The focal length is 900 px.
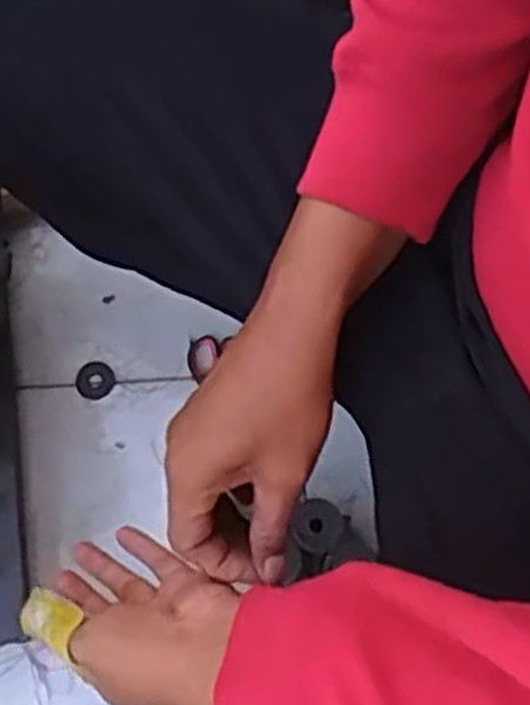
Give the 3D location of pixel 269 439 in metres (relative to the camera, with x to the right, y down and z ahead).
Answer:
(0.002, 0.043, 0.460)

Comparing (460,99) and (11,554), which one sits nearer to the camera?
(460,99)

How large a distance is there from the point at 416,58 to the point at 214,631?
11.98 inches

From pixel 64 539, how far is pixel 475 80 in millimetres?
554

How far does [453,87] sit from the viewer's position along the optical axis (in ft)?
1.43

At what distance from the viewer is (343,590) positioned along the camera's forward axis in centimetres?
44.1

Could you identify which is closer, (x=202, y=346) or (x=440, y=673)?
(x=440, y=673)

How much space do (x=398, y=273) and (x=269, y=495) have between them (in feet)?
0.46

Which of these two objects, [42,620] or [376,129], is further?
[42,620]

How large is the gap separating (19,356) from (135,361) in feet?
0.37

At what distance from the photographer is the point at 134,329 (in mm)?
854

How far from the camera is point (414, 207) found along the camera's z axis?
464 mm

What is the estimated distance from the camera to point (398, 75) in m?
0.43

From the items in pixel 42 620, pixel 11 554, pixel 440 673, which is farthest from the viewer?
pixel 11 554

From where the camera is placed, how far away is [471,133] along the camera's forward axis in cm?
45.3

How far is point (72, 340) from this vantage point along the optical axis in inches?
33.81

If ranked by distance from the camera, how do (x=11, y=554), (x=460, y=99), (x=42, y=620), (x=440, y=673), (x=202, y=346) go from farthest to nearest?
(x=202, y=346) → (x=11, y=554) → (x=42, y=620) → (x=460, y=99) → (x=440, y=673)

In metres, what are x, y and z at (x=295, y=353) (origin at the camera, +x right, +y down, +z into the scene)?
(0.015, 0.000, 0.454)

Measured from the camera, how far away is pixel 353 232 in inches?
17.75

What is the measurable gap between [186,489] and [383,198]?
180mm

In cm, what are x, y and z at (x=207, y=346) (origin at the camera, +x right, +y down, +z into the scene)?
(-5.3, -0.7, 84.4)

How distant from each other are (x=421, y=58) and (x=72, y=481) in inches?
21.08

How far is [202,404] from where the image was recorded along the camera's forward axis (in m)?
0.47
